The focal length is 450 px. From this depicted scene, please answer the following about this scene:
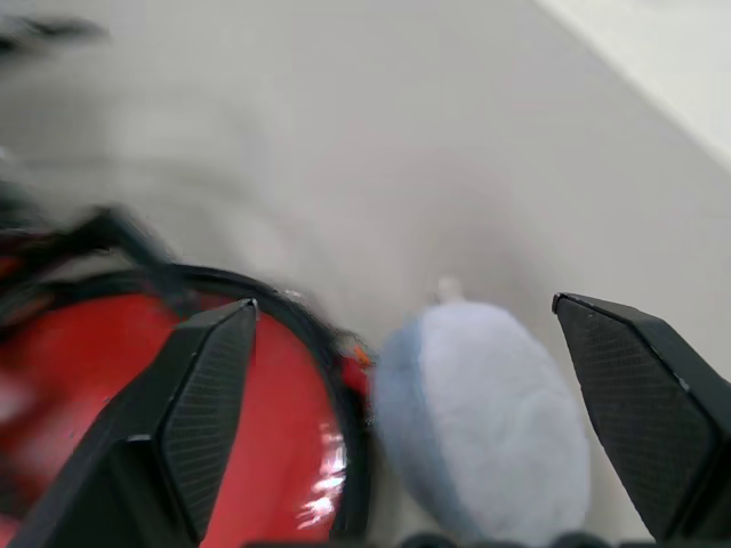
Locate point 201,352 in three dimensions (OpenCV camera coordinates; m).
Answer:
(-0.025, 0.012, 0.072)

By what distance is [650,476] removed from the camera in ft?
0.237

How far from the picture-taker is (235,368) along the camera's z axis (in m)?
0.089

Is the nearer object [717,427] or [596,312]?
[717,427]

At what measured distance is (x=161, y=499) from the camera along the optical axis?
0.206ft

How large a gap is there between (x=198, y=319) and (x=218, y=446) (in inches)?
0.93

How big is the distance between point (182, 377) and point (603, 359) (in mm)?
76

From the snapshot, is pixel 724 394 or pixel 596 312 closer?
pixel 724 394

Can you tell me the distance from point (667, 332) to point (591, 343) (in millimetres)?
15

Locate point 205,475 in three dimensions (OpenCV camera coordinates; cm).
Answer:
(-2.5, 3.3, 7.2)

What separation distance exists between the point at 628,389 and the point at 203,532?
0.246 feet

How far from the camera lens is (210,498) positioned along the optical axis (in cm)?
7.6

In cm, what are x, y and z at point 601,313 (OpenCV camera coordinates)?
(4.7, 0.8, 8.7)

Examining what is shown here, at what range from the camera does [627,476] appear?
7.9 centimetres

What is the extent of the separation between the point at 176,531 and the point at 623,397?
0.077 meters

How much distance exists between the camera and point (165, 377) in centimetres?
6.7

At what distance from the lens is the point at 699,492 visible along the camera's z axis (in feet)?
0.207

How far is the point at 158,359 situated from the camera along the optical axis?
0.071 metres

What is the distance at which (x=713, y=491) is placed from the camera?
0.062 meters
